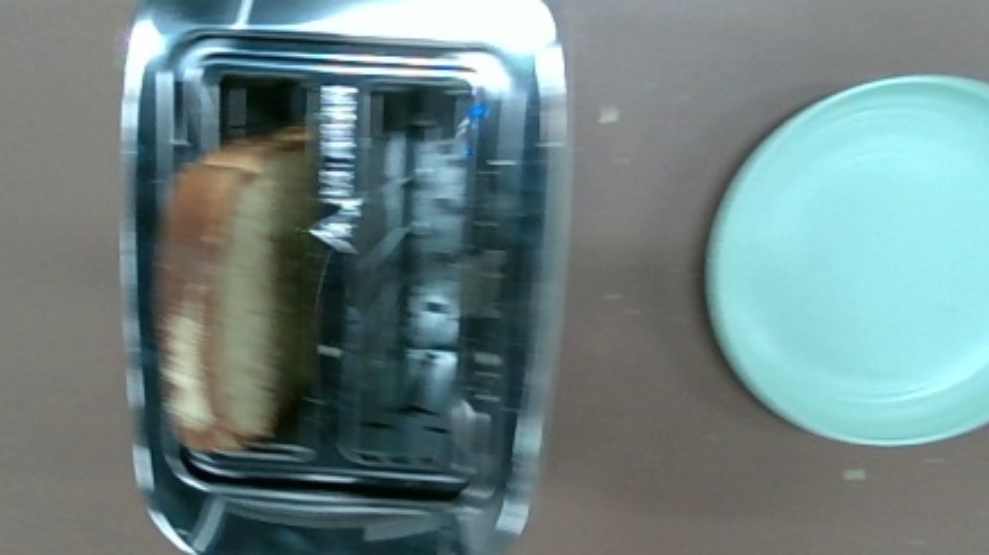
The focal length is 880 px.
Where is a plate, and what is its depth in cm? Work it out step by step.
Location: (908, 258)
Endpoints: (906, 77), (906, 443)
Span in the image = 443 - 77 = 366 px
Actual span: about 19.8 cm
Distance from the camera = focal length * actual span / span in the image = 880 * 19.8 / 366 = 47.6 cm
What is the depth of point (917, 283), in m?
0.475
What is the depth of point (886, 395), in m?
0.484
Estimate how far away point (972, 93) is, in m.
0.441
